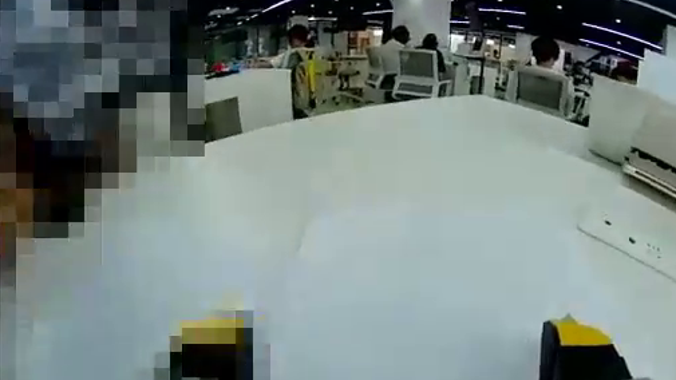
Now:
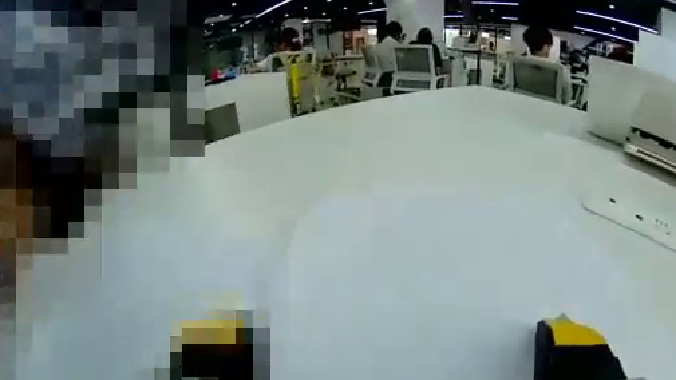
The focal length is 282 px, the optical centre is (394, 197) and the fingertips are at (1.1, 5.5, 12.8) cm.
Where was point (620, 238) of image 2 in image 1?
[613, 260]
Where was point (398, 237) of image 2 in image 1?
[403, 248]
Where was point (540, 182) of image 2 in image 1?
[540, 201]
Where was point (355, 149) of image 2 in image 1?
[361, 156]
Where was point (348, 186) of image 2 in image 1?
[355, 195]
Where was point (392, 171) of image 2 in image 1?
[398, 182]
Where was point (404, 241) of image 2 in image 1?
[410, 252]
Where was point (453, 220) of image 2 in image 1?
[456, 233]
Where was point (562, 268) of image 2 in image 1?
[559, 285]
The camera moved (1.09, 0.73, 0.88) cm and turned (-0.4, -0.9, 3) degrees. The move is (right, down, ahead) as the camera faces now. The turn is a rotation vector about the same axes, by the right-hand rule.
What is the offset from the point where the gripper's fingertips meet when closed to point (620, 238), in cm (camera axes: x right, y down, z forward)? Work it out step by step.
In image 1: (613, 260)
Lens distortion: too large to triangulate
Depth ≈ 16.5 cm
Right of the camera ≈ 17.6 cm
Down from the camera ≈ 3.2 cm
Offset = (right, down, depth) − fingertips = (17.6, 3.2, 16.5) − (1.1, 5.5, 12.8) = (16.5, -2.3, 3.7) cm
Between the fingers? no
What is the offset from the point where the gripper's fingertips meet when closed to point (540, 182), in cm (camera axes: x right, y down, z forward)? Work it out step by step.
In image 1: (540, 201)
Lens distortion: too large to triangulate
Depth ≈ 24.5 cm
Right of the camera ≈ 14.0 cm
Down from the camera ≈ -1.5 cm
Offset = (right, down, depth) − fingertips = (14.0, -1.5, 24.5) − (1.1, 5.5, 12.8) = (12.9, -7.0, 11.7) cm
Between the fingers? no
